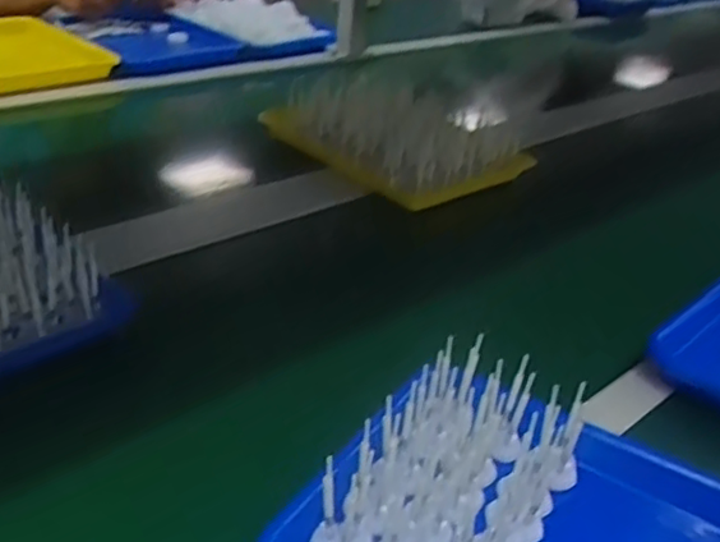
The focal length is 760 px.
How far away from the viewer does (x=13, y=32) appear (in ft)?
4.32

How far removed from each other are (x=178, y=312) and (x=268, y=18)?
1.999 ft

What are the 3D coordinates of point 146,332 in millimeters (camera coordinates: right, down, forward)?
(-333, 96, 1180)

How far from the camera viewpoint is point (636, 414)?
0.74 meters

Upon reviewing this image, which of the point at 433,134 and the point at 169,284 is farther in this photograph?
the point at 169,284

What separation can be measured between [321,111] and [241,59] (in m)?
0.41

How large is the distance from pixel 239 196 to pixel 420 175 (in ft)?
1.00

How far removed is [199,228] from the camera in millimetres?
1108

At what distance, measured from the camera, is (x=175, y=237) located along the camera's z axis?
1.12 m

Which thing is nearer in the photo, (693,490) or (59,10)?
(693,490)

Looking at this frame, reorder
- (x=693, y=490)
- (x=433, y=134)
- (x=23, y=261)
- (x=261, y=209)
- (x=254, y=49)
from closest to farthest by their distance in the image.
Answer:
(x=693, y=490), (x=23, y=261), (x=433, y=134), (x=261, y=209), (x=254, y=49)

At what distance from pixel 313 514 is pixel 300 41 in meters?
1.07

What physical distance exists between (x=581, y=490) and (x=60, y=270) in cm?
45.5

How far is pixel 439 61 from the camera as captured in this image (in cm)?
182.5

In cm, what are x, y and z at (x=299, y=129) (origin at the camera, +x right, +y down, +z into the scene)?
(-8.1, -18.8, 101.0)

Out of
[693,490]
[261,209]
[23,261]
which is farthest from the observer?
[261,209]

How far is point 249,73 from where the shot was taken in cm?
136.6

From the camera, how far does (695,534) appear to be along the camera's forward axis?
1.741ft

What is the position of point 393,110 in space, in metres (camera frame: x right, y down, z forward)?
(0.045, -0.214, 1.012)

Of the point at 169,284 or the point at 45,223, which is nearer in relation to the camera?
the point at 45,223

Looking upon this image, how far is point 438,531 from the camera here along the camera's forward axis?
0.48m

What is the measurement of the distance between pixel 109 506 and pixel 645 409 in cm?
77.2

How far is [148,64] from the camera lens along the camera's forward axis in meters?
1.38
